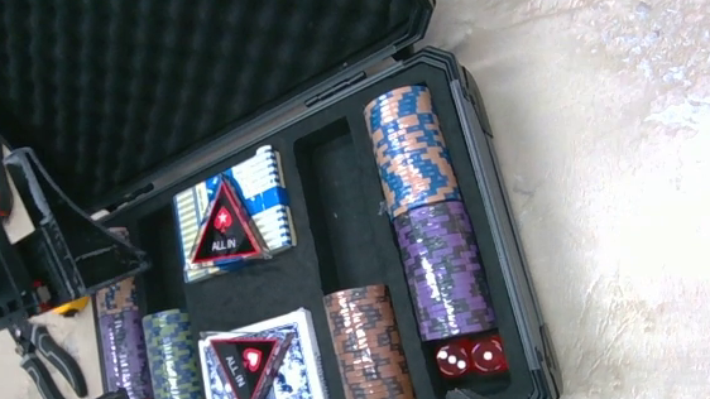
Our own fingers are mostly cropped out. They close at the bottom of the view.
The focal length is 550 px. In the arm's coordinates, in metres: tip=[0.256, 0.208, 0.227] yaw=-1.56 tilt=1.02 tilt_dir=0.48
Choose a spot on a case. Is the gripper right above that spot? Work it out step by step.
Case: pixel (168, 67)
Going straight down, the gripper lands at: (487, 365)
Gap right in the picture ≈ -0.189 m
Gap up in the picture ≈ 0.200 m
Picture right, in the arm's axes = (cos(yaw), sin(yaw)) = (cos(-1.56), sin(-1.56)) = (0.011, -1.000)
Picture up, in the arm's axes = (-sin(yaw), cos(yaw)) = (1.000, 0.011)
Move = gap right × picture right + gap up × picture up = -0.189 × (0.011, -1.000) + 0.200 × (1.000, 0.011) = (0.198, 0.191) m
New position = tip + move = (0.256, 0.208) + (0.198, 0.191) = (0.454, 0.399) m
Distance to move = √(0.198² + 0.191²) = 0.275 m
Lined up (within 0.02 m)? 0.275 ≥ 0.02, so no
